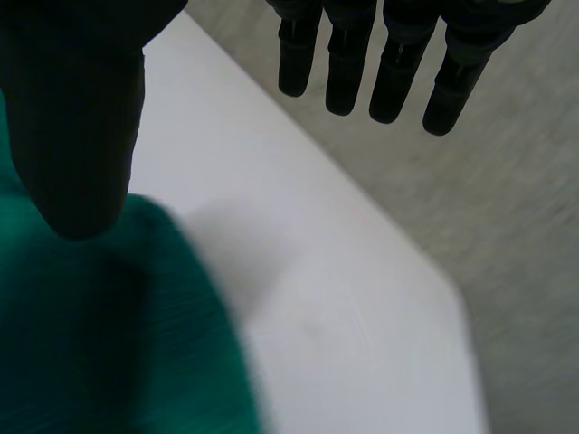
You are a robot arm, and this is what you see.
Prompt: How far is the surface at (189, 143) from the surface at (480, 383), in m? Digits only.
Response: 0.723

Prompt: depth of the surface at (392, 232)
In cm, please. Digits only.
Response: 61.2

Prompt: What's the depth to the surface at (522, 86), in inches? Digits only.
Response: 20.2

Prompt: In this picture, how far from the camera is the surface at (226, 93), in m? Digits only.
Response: 0.518

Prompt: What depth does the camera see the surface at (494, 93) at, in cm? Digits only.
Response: 52.9

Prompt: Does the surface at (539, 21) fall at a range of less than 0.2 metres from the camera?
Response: no

